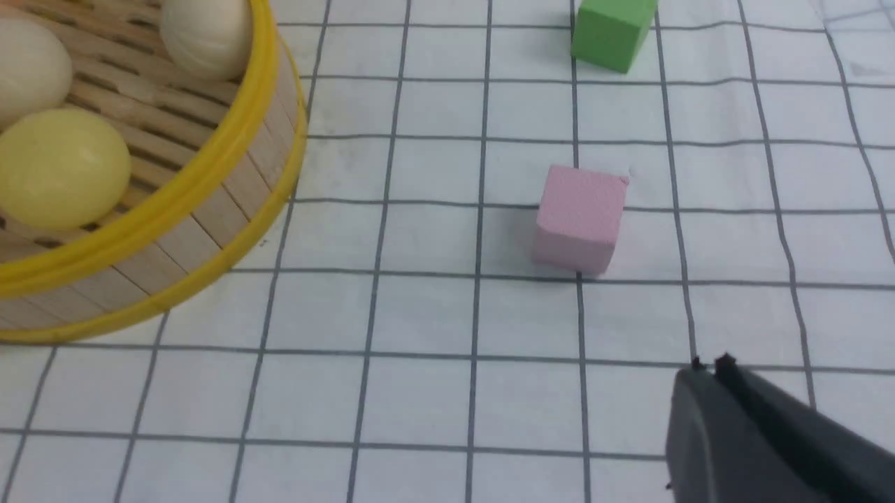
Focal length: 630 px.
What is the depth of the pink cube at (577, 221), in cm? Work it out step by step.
Actual span ~ 4.5 cm
Endpoints: (568, 268), (588, 171)
Span in pixels = sqrt((588 - 568)**2 + (268 - 171)**2) = 99 px
Distance from the camera = focal length * actual span / span in pixels = 630 * 4.5 / 99 = 28.6 cm
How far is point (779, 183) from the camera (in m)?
0.32
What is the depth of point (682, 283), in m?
0.29
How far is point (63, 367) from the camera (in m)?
0.29
